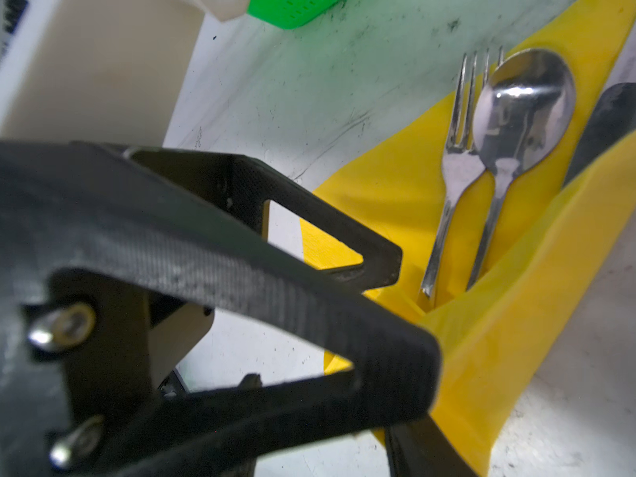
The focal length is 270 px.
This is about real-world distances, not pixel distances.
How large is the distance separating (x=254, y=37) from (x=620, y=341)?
0.343 meters

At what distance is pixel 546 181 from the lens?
11.5 cm

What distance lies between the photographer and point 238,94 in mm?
294

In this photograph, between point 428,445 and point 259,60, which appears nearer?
point 428,445

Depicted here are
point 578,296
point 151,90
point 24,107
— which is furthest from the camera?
point 578,296

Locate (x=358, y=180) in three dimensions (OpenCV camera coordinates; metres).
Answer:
(0.028, -0.037, 0.180)

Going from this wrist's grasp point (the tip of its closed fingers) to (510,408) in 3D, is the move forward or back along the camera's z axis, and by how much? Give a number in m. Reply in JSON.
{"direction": "forward", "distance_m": 0.025}

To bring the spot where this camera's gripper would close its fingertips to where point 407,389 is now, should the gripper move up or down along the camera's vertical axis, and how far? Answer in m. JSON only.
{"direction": "up", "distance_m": 0.022}

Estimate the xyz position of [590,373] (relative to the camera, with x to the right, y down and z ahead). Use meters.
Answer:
(0.106, 0.049, 0.105)

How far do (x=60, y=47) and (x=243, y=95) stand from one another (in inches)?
9.88

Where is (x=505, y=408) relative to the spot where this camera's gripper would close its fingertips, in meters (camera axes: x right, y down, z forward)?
(0.084, 0.023, 0.025)

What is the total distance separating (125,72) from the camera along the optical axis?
0.073 meters

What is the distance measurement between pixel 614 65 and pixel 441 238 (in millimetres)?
89

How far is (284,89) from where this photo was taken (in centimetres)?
24.0

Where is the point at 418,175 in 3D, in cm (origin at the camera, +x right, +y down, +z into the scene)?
(5.8, -3.4, 15.2)

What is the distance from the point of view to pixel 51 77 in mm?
61

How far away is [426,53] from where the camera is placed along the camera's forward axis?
152mm

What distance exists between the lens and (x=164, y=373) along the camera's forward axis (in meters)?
0.088

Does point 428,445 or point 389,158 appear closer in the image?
point 428,445

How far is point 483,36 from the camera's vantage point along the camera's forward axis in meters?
0.133

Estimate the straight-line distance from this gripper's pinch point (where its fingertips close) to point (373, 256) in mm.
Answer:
49

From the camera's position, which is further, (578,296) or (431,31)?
(431,31)

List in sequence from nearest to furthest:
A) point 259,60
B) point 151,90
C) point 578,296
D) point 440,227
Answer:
point 151,90, point 578,296, point 440,227, point 259,60

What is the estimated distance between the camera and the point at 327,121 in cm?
20.3

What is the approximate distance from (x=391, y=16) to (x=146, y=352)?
20.9 cm

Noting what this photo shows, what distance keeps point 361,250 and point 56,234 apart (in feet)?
0.291

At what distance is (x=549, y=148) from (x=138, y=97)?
155 mm
